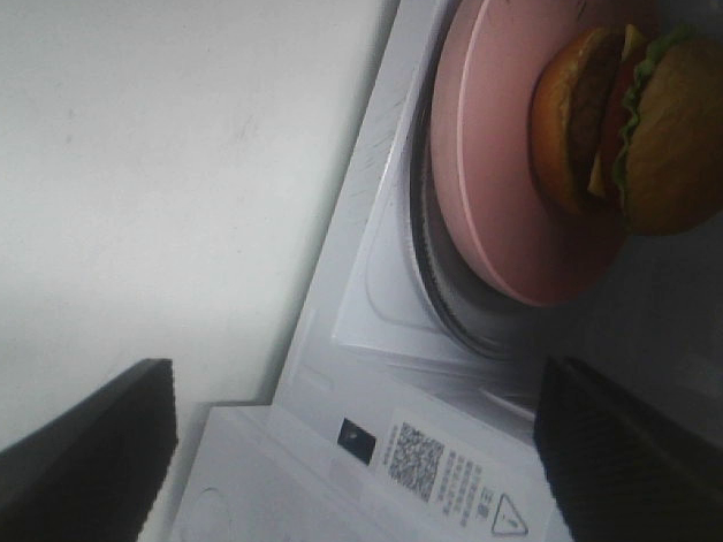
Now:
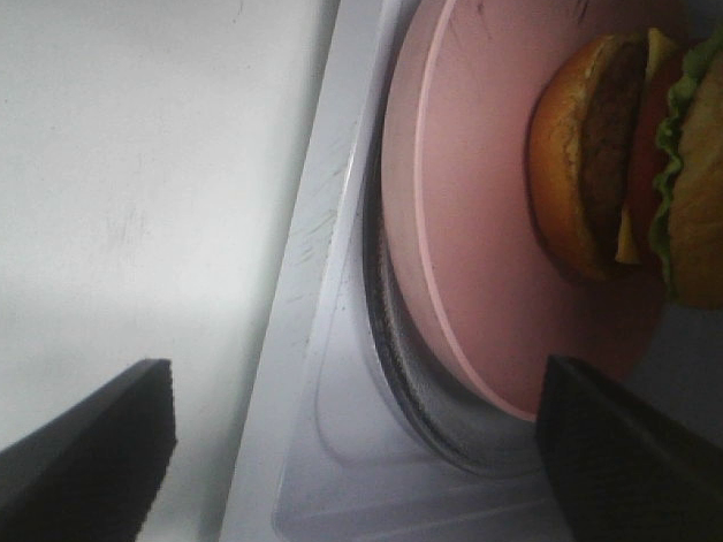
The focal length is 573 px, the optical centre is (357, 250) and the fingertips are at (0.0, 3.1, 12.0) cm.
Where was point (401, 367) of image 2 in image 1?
[426, 255]
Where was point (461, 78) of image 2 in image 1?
[491, 47]
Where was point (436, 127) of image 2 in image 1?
[474, 80]
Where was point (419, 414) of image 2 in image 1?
[438, 297]
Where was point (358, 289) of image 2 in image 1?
[404, 192]
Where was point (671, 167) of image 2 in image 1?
[632, 121]
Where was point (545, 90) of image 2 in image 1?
[549, 63]
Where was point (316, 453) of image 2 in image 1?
[364, 304]
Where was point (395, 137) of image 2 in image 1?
[446, 81]
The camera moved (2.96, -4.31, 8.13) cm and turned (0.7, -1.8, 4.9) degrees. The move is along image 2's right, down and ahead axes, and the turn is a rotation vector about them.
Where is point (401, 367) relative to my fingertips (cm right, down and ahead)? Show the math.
Same point in image 1: (426, 255)
Lens distortion: small
With the camera's turn undone = (426, 255) rotated by (-0.7, 1.8, -4.9) degrees = (445, 255)
Shift in y = 255 - 367 = -112 px
Pixels from centre = 255 - 250 = 5 px
Depth = (focal length * move down - pixels from centre * move ahead) / shift = (573 * (-4.31) - 5 * 8.13) / (-112) = (-2469.63 - 40.65) / (-112) = -2510.28 / (-112) = 22.4 cm
Right of the camera = (x - centre x) * depth / focal length = (401 - 357) * 22.4 / 573 = 1.7 cm
Down from the camera = (y - centre y) * depth / focal length = (367 - 250) * 22.4 / 573 = 4.6 cm
From the fingertips = (right, down, depth) - fingertips = (1.7, 4.6, 22.4) - (0.0, 3.1, 12.0) = (1.7, 1.5, 10.4) cm
Between the fingers? no
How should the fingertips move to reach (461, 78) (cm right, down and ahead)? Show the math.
Same point in image 1: (491, 47)
Lens distortion: small
With the camera's turn undone = (491, 47) rotated by (-0.7, 1.8, -4.9) degrees = (492, 42)
Shift in y = 42 - 78 = -36 px
Pixels from centre = 42 - 250 = -208 px
Depth = (focal length * move down - pixels from centre * move ahead) / shift = (573 * (-4.31) - (-208) * 8.13) / (-36) = (-2469.63 - (-1691.04)) / (-36) = -778.59 / (-36) = 21.6 cm
Right of the camera = (x - centre x) * depth / focal length = (461 - 357) * 21.6 / 573 = 3.9 cm
Down from the camera = (y - centre y) * depth / focal length = (78 - 250) * 21.6 / 573 = -6.5 cm
From the fingertips = (right, down, depth) - fingertips = (3.9, -6.5, 21.6) - (0.0, 3.1, 12.0) = (3.9, -9.6, 9.6) cm
Between the fingers? no
